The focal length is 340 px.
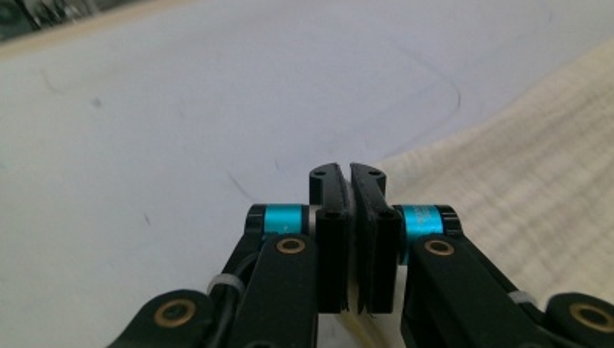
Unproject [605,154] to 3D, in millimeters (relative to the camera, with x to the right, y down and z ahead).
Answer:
(150, -10, 166)

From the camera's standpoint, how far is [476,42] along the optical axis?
0.232m

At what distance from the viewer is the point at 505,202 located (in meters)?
0.150

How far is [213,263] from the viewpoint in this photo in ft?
0.458

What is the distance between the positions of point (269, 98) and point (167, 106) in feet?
0.202

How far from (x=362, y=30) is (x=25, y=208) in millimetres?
231

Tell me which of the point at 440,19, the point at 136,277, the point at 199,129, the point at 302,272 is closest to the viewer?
the point at 302,272

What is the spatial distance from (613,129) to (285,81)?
7.23 inches

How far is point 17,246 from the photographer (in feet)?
0.488

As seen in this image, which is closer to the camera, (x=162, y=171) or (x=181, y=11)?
(x=162, y=171)

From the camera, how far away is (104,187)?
0.167 m

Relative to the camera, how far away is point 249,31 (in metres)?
0.253

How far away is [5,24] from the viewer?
1124mm

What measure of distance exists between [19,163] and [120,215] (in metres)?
0.075

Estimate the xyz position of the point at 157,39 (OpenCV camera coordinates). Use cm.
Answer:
(-11.1, -10.0, 25.3)

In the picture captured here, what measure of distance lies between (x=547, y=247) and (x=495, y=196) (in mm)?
29

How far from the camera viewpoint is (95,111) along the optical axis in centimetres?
20.4

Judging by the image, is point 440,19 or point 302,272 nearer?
point 302,272

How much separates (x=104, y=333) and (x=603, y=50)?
0.320 m

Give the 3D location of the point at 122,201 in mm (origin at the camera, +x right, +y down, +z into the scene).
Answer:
(-88, 13, 162)

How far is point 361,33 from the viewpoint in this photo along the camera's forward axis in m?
0.245

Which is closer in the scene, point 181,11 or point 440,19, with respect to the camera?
point 440,19

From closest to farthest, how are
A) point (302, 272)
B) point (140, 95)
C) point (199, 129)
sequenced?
1. point (302, 272)
2. point (199, 129)
3. point (140, 95)
